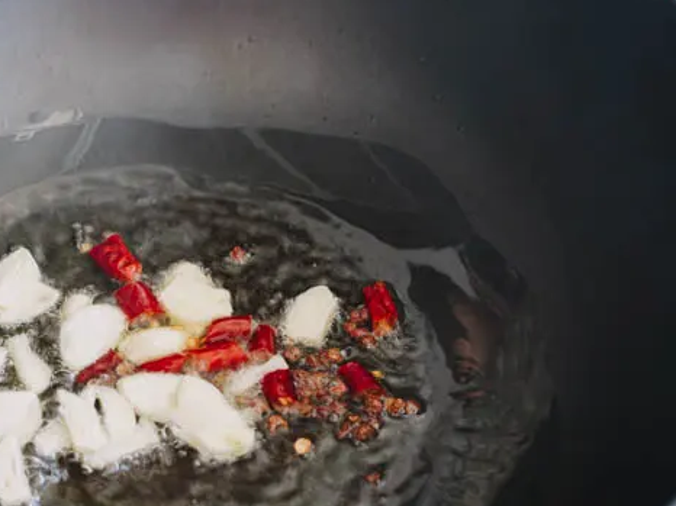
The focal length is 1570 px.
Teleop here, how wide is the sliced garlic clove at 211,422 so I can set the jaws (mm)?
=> 13 millimeters
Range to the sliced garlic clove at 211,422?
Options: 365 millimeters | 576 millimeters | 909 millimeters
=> 365 millimeters
